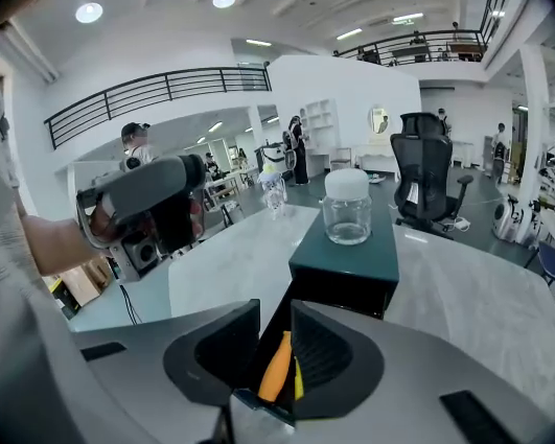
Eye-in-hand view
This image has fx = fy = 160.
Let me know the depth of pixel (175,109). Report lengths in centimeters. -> 264.2
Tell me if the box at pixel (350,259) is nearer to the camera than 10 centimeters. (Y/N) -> N
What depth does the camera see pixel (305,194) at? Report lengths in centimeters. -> 295.6
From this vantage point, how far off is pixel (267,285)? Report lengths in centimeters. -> 38.2
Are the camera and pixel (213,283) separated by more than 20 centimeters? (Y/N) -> Y
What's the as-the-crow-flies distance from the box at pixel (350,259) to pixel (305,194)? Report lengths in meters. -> 2.846
